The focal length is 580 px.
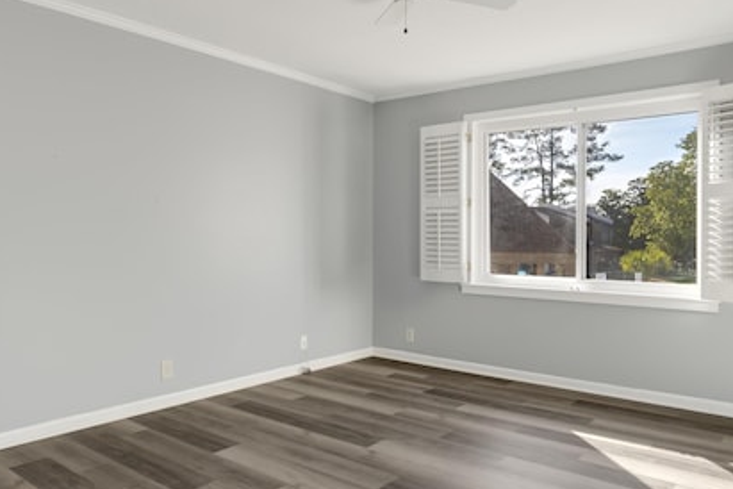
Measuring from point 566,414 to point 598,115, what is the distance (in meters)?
2.26

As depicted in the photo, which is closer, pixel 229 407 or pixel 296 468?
pixel 296 468

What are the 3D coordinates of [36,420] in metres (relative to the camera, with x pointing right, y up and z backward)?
(-1.89, -1.02, -3.49)

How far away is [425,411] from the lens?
396cm

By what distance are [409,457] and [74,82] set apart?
9.72 feet

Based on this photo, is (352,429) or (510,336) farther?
(510,336)

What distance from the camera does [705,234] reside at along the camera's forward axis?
365cm

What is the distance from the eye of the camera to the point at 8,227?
3382 mm

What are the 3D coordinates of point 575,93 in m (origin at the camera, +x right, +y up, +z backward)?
(1.64, 1.17, -4.45)

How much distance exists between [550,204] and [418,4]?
209 centimetres

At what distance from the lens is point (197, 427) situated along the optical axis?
3681mm

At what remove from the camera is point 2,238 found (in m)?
3.36

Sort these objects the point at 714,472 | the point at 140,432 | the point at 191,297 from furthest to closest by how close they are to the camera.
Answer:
1. the point at 191,297
2. the point at 140,432
3. the point at 714,472

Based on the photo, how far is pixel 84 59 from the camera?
3713mm

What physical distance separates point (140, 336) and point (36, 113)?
58.8 inches

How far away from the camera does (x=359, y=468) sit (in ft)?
9.81

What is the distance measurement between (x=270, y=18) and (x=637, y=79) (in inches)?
103

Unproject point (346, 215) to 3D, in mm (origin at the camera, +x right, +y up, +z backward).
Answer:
(-169, 273, -5519)

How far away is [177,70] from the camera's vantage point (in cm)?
417

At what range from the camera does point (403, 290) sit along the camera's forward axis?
218 inches

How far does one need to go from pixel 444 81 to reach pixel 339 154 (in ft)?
3.81

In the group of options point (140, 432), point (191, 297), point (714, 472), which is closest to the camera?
point (714, 472)

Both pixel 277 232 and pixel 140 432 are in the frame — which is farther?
pixel 277 232
